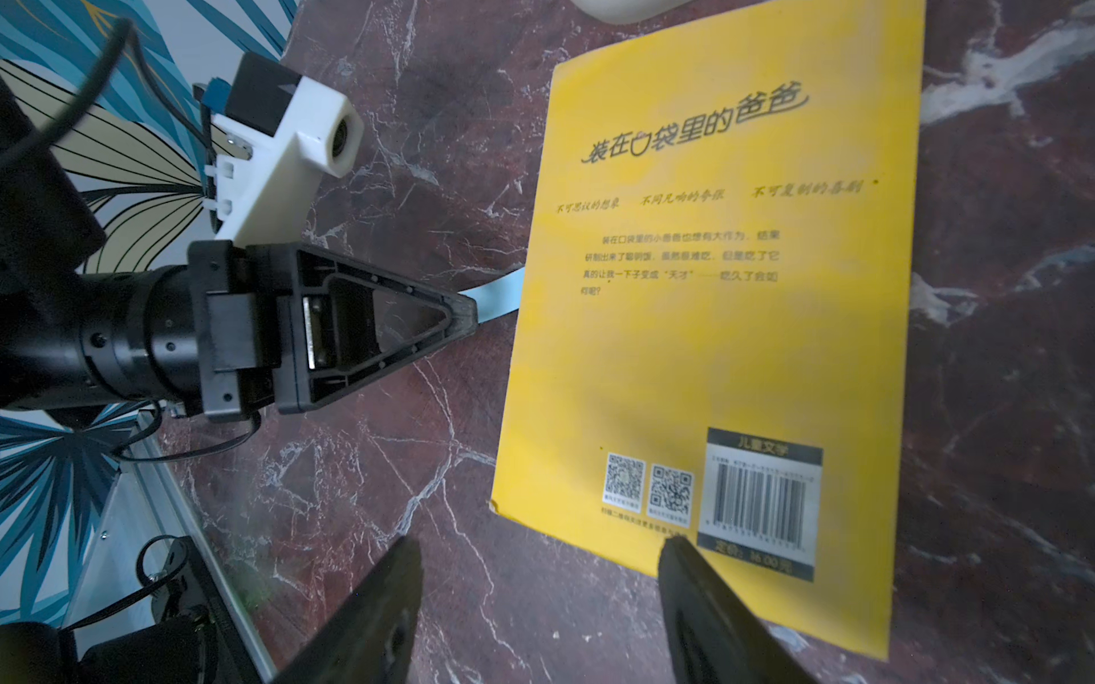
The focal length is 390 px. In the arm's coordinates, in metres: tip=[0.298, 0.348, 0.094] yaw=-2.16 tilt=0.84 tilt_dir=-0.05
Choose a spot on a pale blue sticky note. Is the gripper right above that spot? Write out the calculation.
Pale blue sticky note: at (496, 297)
Spot straight below the gripper: (620, 512)
Gap right in the picture ~ -0.069 m
Gap up in the picture ~ 0.094 m
Picture right, in the arm's axes = (cos(yaw), sin(yaw)) = (cos(-2.16), sin(-2.16)) = (-0.556, -0.831)
Picture up, in the arm's axes = (-sin(yaw), cos(yaw)) = (0.831, -0.556)
Move = gap right * picture right + gap up * picture up = -0.069 * (-0.556, -0.831) + 0.094 * (0.831, -0.556) = (0.116, 0.005) m
Target = tip + move = (0.298, 0.348) + (0.116, 0.005) = (0.414, 0.353) m
Distance to move = sqrt(0.116**2 + 0.005**2) = 0.116 m
Lined up (within 0.02 m)? 0.116 >= 0.02, so no
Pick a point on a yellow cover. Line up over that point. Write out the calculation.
Yellow cover: at (709, 369)
Spot straight below the gripper: (620, 512)
Gap right in the picture ~ 0.036 m
Gap up in the picture ~ 0.049 m
Picture right, in the arm's axes = (cos(yaw), sin(yaw)) = (cos(-2.16), sin(-2.16)) = (-0.556, -0.831)
Picture up, in the arm's axes = (-sin(yaw), cos(yaw)) = (0.831, -0.556)
Move = gap right * picture right + gap up * picture up = 0.036 * (-0.556, -0.831) + 0.049 * (0.831, -0.556) = (0.021, -0.057) m
Target = tip + move = (0.298, 0.348) + (0.021, -0.057) = (0.319, 0.291) m
Distance to move = sqrt(0.021**2 + (-0.057)**2) = 0.061 m
Lined up to begin with (within 0.02 m)? 0.061 >= 0.02, so no
